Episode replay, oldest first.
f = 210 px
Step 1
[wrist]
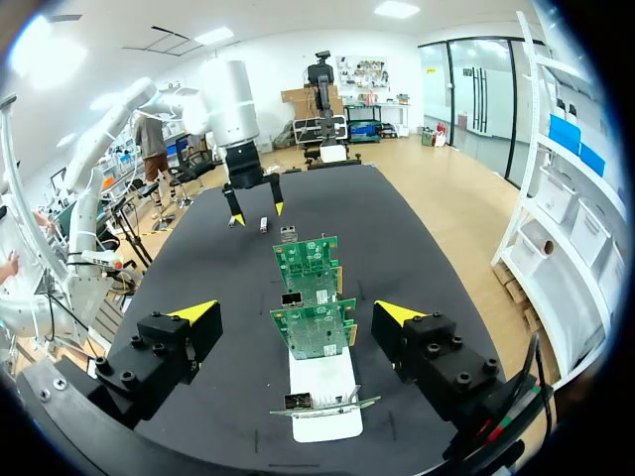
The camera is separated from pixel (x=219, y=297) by 35 cm.
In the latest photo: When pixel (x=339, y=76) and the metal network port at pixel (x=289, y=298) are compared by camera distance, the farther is pixel (x=339, y=76).
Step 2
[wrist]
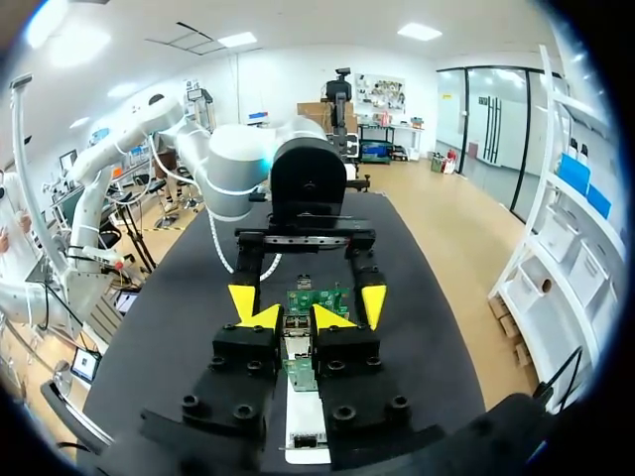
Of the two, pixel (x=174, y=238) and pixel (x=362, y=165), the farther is pixel (x=362, y=165).
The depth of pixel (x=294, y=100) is 335 cm.
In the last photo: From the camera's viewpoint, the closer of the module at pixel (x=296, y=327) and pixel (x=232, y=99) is the module at pixel (x=296, y=327).
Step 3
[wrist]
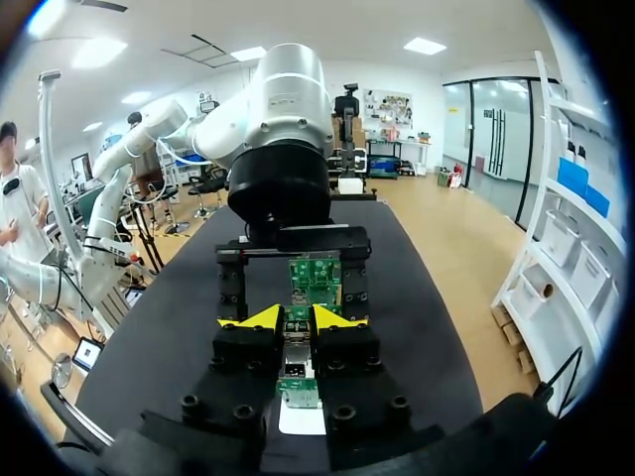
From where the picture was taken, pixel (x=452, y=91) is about 281 cm away.
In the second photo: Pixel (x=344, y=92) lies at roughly 178 cm from the camera.
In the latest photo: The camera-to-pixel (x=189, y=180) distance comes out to 257 cm.
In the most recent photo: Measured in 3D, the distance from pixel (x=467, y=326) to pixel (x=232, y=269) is 143 cm.
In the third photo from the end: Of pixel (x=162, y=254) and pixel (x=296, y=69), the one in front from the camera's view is pixel (x=162, y=254).
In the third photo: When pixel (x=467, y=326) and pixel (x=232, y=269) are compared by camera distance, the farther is pixel (x=467, y=326).
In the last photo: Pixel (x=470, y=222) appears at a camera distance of 201 cm.
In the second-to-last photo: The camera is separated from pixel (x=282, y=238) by 19 cm.
